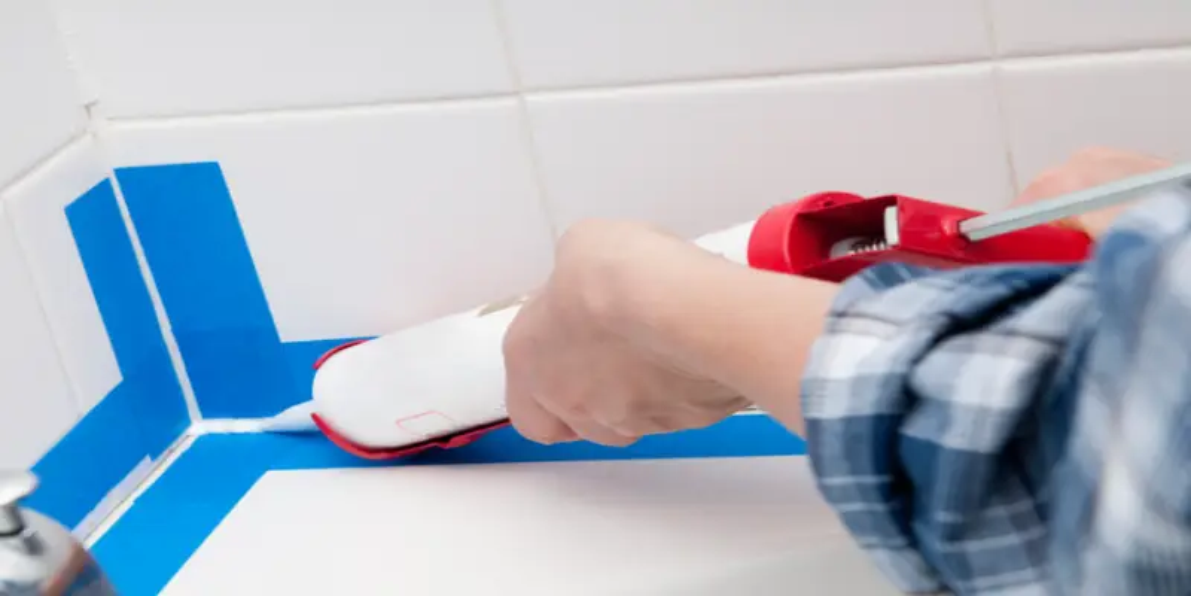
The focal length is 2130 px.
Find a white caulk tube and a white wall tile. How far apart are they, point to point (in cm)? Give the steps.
White caulk tube: pixel (433, 374), depth ≈ 90.9 cm
White wall tile: pixel (770, 143), depth ≈ 88.5 cm
Gap in the image plane ≈ 17.1 cm
Depth gap = 90.9 - 88.5 = 2.4 cm
Distance = √(gap in the image plane² + depth gap²) = √(17.1² + 2.4²) = 17.3 cm
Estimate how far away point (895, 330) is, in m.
0.62
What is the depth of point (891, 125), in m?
0.86
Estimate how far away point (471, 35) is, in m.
0.91
